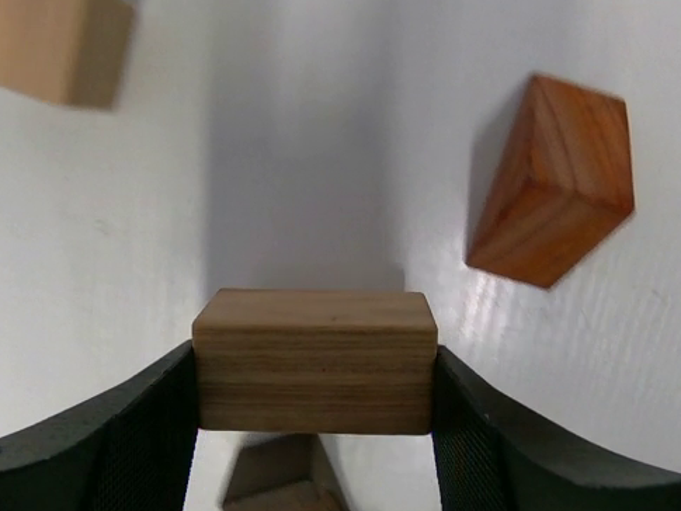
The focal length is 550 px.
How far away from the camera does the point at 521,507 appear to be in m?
0.070

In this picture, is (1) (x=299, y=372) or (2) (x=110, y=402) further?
(1) (x=299, y=372)

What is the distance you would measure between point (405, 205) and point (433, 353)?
0.053 meters

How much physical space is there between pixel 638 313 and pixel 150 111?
16.3 centimetres

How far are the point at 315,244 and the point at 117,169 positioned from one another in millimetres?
64

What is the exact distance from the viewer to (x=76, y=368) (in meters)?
0.179

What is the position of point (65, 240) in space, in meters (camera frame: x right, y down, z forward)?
(-0.086, -0.005, 0.170)

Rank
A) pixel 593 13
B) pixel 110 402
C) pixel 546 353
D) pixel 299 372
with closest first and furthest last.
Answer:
pixel 110 402
pixel 299 372
pixel 593 13
pixel 546 353

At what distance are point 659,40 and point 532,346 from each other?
96mm

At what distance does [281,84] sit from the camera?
16.0 centimetres

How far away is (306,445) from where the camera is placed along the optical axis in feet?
0.567

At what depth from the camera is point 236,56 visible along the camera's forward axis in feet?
0.521

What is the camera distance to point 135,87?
0.161m

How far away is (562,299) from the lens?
174 mm

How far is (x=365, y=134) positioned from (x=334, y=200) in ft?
0.070

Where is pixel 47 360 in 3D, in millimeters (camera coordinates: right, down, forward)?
(-97, 35, 179)

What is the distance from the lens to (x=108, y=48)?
14.7 cm

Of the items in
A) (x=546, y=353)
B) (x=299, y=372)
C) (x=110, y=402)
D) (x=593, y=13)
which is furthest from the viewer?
(x=546, y=353)

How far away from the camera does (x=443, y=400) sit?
12.4cm

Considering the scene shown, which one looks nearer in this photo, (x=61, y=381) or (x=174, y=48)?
(x=174, y=48)

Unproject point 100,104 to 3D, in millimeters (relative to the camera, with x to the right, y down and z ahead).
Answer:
(-67, -42, 154)

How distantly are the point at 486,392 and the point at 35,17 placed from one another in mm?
131
